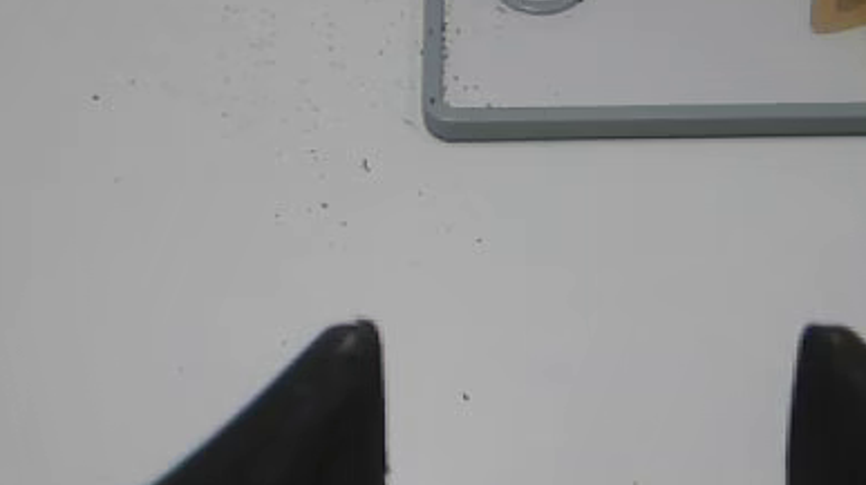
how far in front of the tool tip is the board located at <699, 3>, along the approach Looks like 34.3 cm.
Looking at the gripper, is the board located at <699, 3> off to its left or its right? Should be right.
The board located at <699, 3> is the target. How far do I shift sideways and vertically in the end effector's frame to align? Go 5.1 cm to the right and 4.3 cm down.
